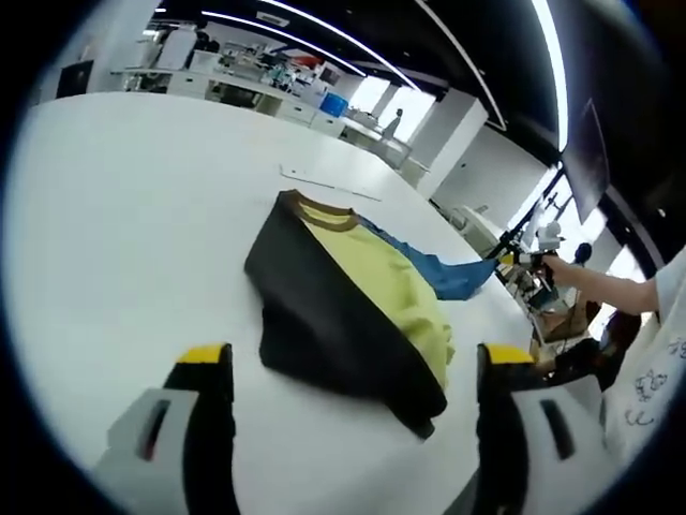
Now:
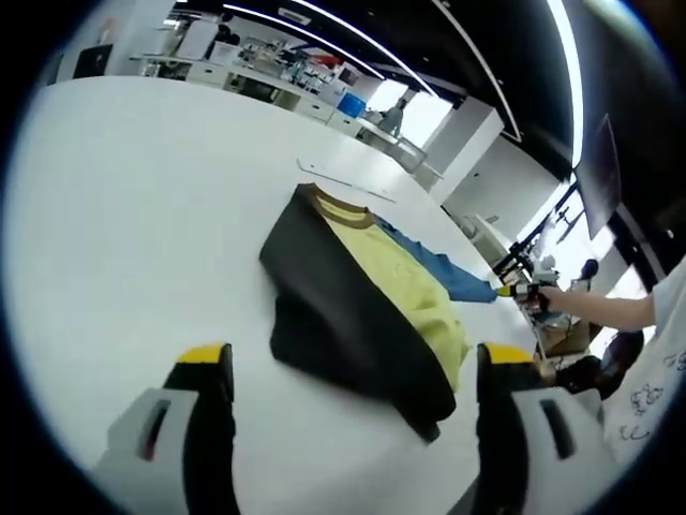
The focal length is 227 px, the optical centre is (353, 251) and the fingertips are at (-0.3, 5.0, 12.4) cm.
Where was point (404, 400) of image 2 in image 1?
[395, 399]
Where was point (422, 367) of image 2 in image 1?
[408, 366]
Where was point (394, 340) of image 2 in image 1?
[379, 342]
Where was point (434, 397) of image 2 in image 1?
[425, 395]
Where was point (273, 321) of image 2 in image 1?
[261, 329]
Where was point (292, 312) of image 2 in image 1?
[278, 321]
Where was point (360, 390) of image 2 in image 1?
[352, 393]
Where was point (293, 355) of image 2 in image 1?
[283, 362]
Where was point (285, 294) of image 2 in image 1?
[271, 303]
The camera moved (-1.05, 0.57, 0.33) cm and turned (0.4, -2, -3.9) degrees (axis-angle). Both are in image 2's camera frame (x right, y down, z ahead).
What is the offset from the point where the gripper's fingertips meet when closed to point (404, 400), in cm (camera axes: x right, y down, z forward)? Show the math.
Same point in image 1: (395, 399)
Lens distortion: too large to triangulate
Depth ≈ 17.0 cm
Right of the camera ≈ 4.6 cm
Down from the camera ≈ 13.5 cm
From the fingertips = (right, down, depth) - fingertips = (4.6, 13.5, 17.0) - (-0.3, 5.0, 12.4) = (4.9, 8.5, 4.6) cm
If I closed now, would that point be between the fingertips? no
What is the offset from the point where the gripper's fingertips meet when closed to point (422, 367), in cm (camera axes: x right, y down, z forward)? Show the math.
Same point in image 1: (408, 366)
Lens distortion: too large to triangulate
Depth ≈ 15.9 cm
Right of the camera ≈ 5.6 cm
Down from the camera ≈ 9.3 cm
From the fingertips = (right, down, depth) - fingertips = (5.6, 9.3, 15.9) - (-0.3, 5.0, 12.4) = (5.9, 4.3, 3.5) cm
If I closed now, would that point be between the fingertips? no
